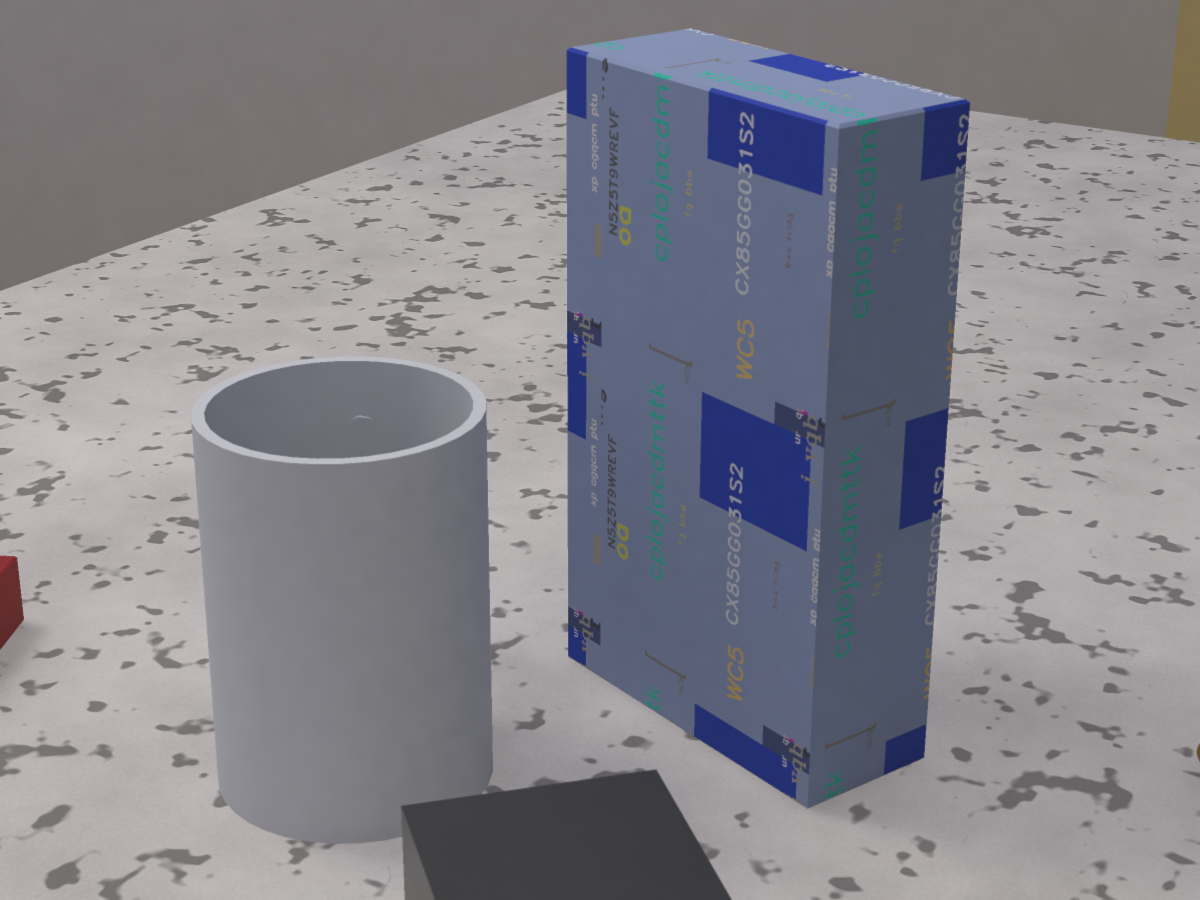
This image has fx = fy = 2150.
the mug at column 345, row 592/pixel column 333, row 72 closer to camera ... mug at column 345, row 592
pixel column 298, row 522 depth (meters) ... 0.469
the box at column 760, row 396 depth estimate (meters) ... 0.491
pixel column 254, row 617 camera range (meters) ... 0.482
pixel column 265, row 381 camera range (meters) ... 0.516
